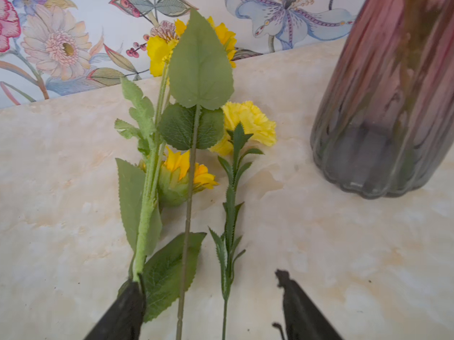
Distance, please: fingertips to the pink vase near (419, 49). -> 16.8 cm.
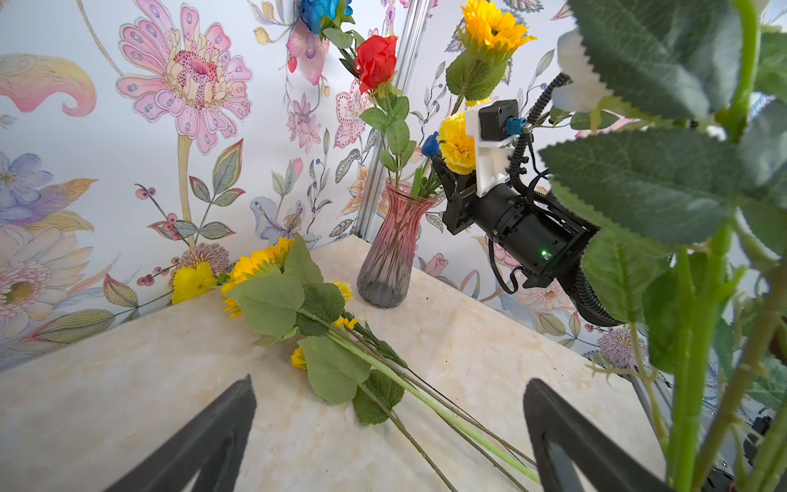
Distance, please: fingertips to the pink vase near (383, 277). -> 42.3 cm.
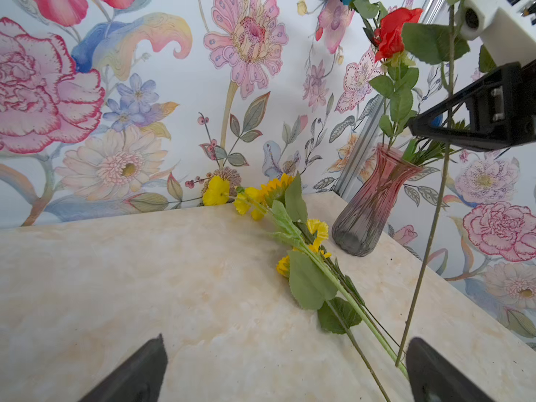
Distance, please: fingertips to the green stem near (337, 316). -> 28.4 cm.
